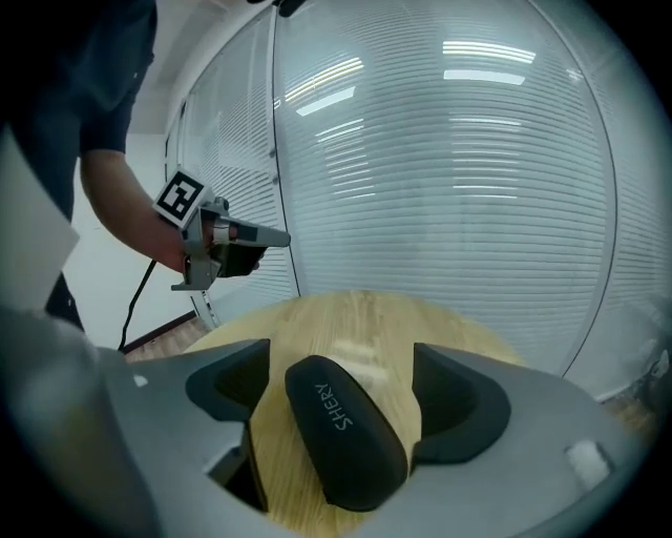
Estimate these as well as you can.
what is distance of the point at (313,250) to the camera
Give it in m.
Approximately 0.543m

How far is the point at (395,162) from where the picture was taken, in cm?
Approximately 34.3cm

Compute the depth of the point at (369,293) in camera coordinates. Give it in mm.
Approximately 480mm

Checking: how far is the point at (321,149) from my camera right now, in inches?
Approximately 16.4in

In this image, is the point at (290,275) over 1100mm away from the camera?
No

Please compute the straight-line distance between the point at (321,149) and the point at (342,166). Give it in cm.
Approximately 9.5cm

